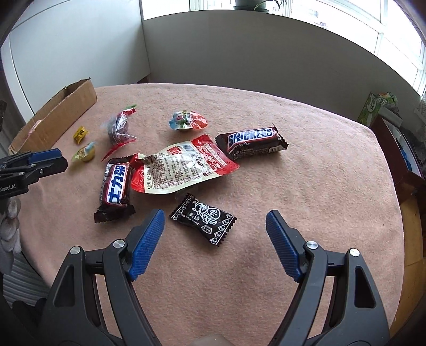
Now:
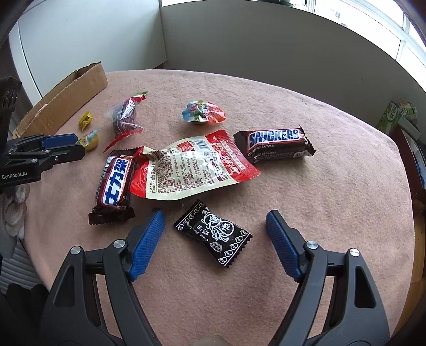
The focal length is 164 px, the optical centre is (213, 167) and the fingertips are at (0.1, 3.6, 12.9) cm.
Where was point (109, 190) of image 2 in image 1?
[112, 191]
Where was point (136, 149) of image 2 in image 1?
[132, 156]
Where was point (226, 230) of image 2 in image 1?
[214, 215]
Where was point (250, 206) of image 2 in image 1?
[233, 195]
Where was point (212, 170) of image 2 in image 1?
[198, 168]
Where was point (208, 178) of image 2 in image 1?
[195, 175]
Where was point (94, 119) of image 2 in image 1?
[89, 132]
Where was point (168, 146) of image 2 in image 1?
[159, 151]
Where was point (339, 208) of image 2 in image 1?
[316, 192]
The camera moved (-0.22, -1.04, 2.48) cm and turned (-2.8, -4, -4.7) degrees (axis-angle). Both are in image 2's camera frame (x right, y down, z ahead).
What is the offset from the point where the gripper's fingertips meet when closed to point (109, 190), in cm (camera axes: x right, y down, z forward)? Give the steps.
Match in image 1: (112, 191)
Lens distortion: noticeable, but triangulation still works here
Corrected for the turn = (112, 191) rotated by (2.8, 4, 4.7) degrees = (126, 175)
Shift in x = 126 - 109 = 17 px
Pixels from centre = 126 - 213 = -87 px
Depth = (focal length * move right - pixels from centre * move ahead) / shift = (164 * (-0.22) - (-87) * 2.48) / 17 = (-36.08 - (-215.76)) / 17 = 179.68 / 17 = 10.6 cm
Right of the camera ≈ -7.9 cm
Down from the camera ≈ 1.7 cm
Offset = (right, down, depth) - fingertips = (-7.9, 1.7, 10.6) - (0.1, 3.6, 12.9) = (-8.0, -1.9, -2.3) cm
Between the fingers? no
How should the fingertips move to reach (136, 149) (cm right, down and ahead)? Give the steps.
Match in image 1: (132, 156)
Lens distortion: too large to triangulate
Depth by eye ≈ 15.3 cm
Right of the camera ≈ -7.8 cm
Down from the camera ≈ -1.8 cm
Offset = (right, down, depth) - fingertips = (-7.8, -1.8, 15.3) - (0.1, 3.6, 12.9) = (-7.9, -5.4, 2.4) cm
Between the fingers? no
